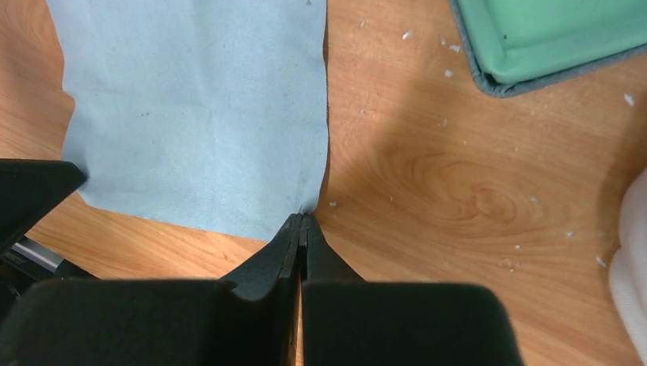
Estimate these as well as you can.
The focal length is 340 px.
From where this photo was taken, how far away is the spot at column 185, row 40? Report lengths in cm. Answer in JSON.
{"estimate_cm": 13.7}
From where this photo was taken, how far away is the spot at column 621, row 235? Report lengths in cm. Answer in JSON.
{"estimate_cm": 10.3}
From where this photo was taken, how far away is the spot at column 138, row 42? Report lengths in cm. Answer in JSON.
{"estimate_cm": 14.6}
